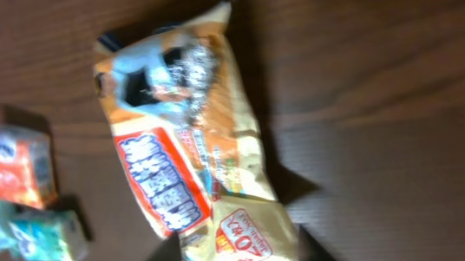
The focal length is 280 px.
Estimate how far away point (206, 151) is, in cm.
17.6
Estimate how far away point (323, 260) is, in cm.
7.1
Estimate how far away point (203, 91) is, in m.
0.161
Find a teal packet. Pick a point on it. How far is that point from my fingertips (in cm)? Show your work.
Where the fingertips would meet: pixel (232, 250), depth ≈ 9.5 cm
Teal packet: pixel (47, 230), depth ≈ 27.7 cm
Ahead = object depth - fingertip depth = 27.7 - 9.5 = 18.2 cm
Right of the fingertips ≈ -18.4 cm
Down from the fingertips ≈ 4.8 cm
Total distance = √(ahead² + right² + down²) = √(18.2² + (-18.4)² + 4.8²) = 26.3 cm
